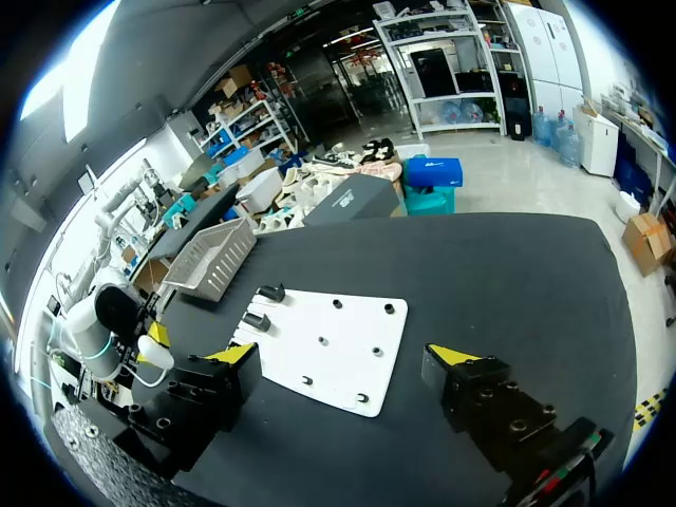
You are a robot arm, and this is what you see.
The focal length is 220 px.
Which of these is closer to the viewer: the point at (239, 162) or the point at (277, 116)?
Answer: The point at (239, 162).
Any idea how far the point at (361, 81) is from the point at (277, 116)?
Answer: 177cm.
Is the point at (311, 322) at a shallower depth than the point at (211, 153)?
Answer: Yes.
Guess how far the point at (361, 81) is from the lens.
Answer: 308cm.
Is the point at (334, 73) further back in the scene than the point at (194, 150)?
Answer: No.
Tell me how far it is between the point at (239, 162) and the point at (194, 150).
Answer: 285cm.
